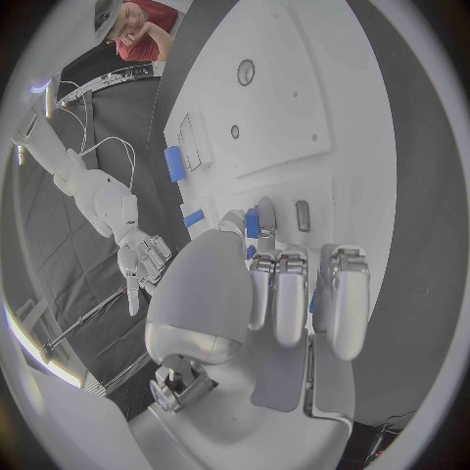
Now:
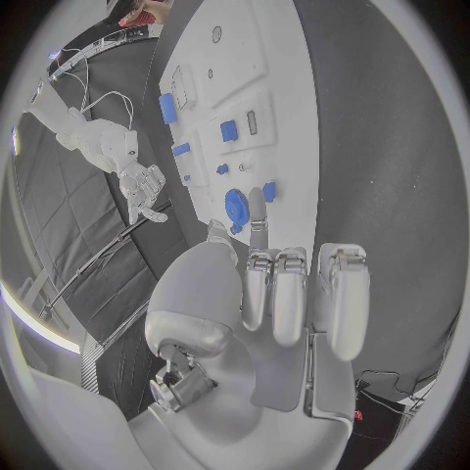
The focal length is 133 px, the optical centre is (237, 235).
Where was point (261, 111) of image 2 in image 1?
[320, 205]
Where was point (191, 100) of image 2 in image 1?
[206, 162]
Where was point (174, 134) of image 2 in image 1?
[184, 195]
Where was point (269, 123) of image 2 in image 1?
[329, 224]
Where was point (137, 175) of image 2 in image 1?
[138, 245]
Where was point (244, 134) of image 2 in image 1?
[288, 226]
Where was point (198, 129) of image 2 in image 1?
[214, 197]
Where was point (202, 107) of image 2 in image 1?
[220, 171]
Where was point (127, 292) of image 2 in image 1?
[132, 338]
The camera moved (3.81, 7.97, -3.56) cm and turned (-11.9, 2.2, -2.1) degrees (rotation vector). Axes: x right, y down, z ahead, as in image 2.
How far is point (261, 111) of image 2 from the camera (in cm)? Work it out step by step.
Match in image 1: (320, 205)
Lens distortion: too large to triangulate
Depth by eye ≈ 13.1 cm
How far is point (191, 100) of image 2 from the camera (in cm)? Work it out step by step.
Match in image 1: (206, 162)
Lens distortion: too large to triangulate
Depth by eye ≈ 19.6 cm
